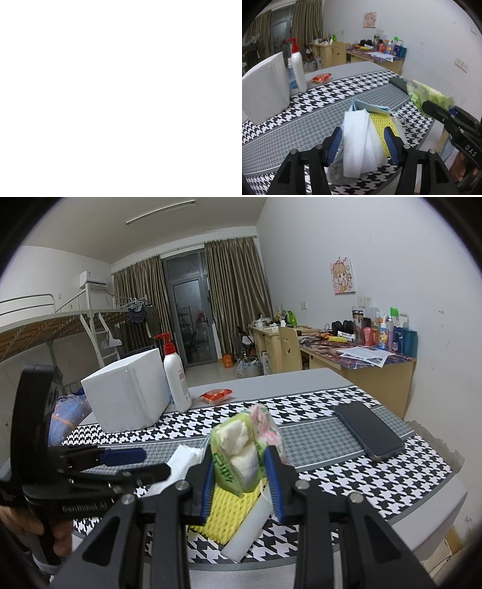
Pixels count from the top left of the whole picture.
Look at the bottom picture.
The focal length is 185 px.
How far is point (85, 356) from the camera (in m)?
2.217
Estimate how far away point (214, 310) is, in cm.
339.0
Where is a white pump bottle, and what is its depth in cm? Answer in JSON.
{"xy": [176, 381], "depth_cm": 41.2}
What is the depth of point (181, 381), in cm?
42.1
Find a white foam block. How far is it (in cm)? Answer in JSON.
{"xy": [127, 393], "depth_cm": 34.7}
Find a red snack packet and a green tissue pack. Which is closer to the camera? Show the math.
Red snack packet: pixel (217, 395), depth ≈ 44.9 cm
Green tissue pack: pixel (244, 450), depth ≈ 11.0 cm
Compare the depths: 11.0 < 44.9
Answer: green tissue pack
